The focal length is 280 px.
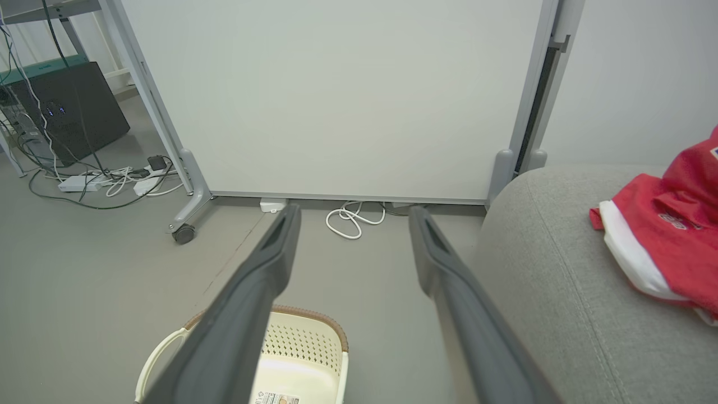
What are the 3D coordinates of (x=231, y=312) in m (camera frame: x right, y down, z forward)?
(-0.030, 0.027, 0.066)

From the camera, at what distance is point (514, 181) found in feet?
1.512

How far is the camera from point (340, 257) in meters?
0.766

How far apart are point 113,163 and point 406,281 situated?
1.763 m

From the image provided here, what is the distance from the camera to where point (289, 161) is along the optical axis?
832mm

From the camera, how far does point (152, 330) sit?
62.2 centimetres

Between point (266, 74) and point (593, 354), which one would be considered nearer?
point (593, 354)

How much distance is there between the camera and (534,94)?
61.1cm

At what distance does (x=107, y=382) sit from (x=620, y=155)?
1273mm

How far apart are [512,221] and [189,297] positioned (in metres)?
0.755

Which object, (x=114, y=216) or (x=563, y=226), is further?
(x=114, y=216)

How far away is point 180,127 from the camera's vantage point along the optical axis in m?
0.823

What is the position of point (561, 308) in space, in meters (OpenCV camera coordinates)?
(0.199, 0.106, 0.259)

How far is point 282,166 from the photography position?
2.780ft

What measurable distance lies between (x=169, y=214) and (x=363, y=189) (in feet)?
2.408

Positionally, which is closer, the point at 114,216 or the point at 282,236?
the point at 282,236

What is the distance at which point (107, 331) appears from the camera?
0.625m

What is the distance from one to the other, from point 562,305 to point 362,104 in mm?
583

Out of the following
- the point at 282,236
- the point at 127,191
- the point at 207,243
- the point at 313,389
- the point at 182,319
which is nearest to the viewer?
the point at 282,236

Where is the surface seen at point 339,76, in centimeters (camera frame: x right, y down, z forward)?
(-4.3, -30.0, 66.0)

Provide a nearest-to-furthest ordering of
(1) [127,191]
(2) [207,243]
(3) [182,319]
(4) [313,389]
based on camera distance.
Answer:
1. (4) [313,389]
2. (3) [182,319]
3. (2) [207,243]
4. (1) [127,191]

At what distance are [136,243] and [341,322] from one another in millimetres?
757

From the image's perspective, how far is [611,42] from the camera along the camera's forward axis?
20.47 inches
